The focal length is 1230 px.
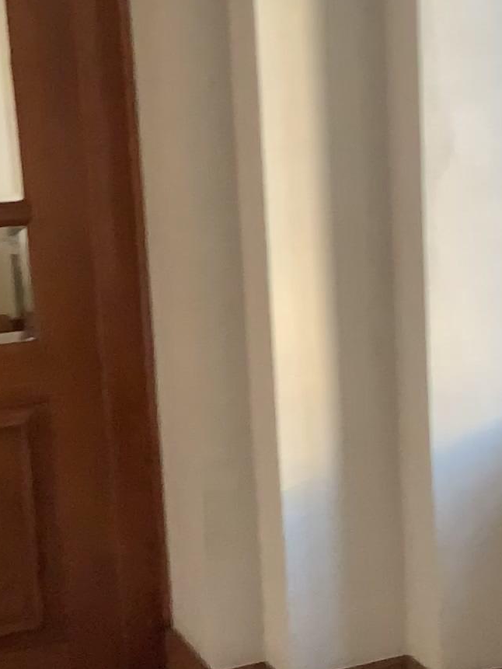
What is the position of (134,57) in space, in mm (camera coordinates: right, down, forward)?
(-290, -694, 3075)

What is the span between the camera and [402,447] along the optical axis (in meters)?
3.04

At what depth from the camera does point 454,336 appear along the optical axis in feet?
9.79

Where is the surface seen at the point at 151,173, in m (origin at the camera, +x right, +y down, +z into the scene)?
(-0.25, -0.41, 3.10)

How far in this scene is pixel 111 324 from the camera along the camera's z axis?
133 inches

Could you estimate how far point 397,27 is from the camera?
9.40 feet

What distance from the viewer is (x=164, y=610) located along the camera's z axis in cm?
347

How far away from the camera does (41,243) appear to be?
3.30 m

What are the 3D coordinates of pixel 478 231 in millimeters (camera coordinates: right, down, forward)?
(547, -247, 2959)

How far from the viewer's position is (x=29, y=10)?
10.5ft

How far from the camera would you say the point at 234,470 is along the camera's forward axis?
10.4 ft

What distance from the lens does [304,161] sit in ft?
9.76

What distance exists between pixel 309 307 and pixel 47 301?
0.76 metres
